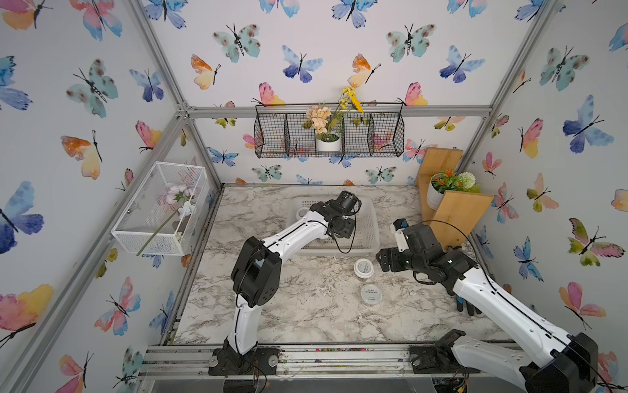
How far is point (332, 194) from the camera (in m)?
1.21
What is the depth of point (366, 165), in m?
1.17
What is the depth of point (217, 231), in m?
1.06
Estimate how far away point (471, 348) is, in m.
0.60
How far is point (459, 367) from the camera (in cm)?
63.6
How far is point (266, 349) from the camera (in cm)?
76.8
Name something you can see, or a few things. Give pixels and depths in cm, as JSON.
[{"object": "aluminium base rail", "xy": [351, 361], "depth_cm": 76.6}, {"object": "wooden corner shelf", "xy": [459, 213], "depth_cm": 85.1}, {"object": "white pot green plant", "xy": [446, 180], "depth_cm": 91.5}, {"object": "yogurt cup without cap", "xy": [371, 294], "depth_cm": 83.5}, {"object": "white pot beige flowers", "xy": [327, 138], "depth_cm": 94.0}]
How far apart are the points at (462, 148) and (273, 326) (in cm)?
107.3
